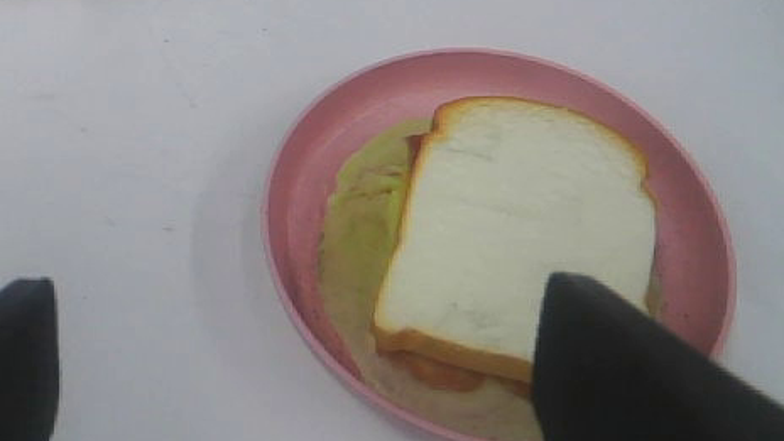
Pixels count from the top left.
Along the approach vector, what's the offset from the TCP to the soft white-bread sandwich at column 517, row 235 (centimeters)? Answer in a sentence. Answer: The forward offset of the soft white-bread sandwich at column 517, row 235 from the gripper's fingertips along the approach axis is 20.8cm.
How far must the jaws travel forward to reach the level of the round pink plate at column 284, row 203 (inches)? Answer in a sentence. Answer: The axial distance from the jaws to the round pink plate at column 284, row 203 is 10.2in.
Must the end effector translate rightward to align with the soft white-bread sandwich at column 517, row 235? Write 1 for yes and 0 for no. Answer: 1
